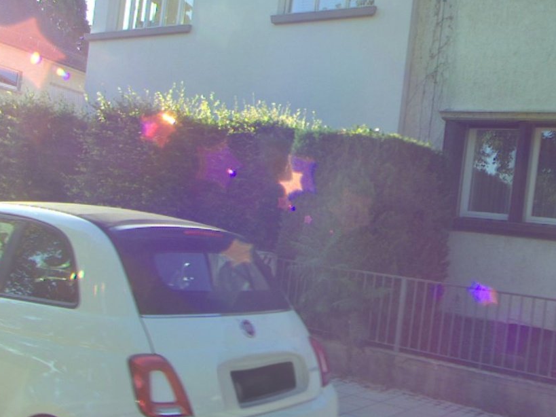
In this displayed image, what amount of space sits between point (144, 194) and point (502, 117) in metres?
4.85

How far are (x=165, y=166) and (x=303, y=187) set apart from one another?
2.49 metres

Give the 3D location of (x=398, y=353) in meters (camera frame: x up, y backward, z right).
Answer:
(-1.45, -6.80, 1.26)

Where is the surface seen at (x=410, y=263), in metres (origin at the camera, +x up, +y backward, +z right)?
(-0.60, -7.58, 1.53)

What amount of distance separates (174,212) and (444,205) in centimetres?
378

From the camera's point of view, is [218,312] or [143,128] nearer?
[218,312]

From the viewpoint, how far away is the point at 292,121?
31.1 feet

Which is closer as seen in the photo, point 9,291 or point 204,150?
point 9,291

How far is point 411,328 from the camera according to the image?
752cm

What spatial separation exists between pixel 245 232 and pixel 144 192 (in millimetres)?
1480

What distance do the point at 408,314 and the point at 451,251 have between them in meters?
1.46

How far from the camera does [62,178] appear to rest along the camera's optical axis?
37.9 feet

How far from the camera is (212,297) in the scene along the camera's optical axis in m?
3.34

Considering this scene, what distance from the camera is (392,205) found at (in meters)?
7.21

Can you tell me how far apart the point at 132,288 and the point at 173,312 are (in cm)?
20

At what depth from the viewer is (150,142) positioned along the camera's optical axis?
934 centimetres

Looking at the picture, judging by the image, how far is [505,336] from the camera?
317 inches

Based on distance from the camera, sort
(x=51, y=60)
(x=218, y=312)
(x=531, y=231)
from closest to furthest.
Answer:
(x=218, y=312) < (x=531, y=231) < (x=51, y=60)

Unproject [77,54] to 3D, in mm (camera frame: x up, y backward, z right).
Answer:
(6232, -30030, -8367)

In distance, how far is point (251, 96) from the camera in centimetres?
1195

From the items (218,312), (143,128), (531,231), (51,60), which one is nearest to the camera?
(218,312)

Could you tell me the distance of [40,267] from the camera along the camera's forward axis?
3271 millimetres

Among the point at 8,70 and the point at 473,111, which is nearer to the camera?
the point at 473,111
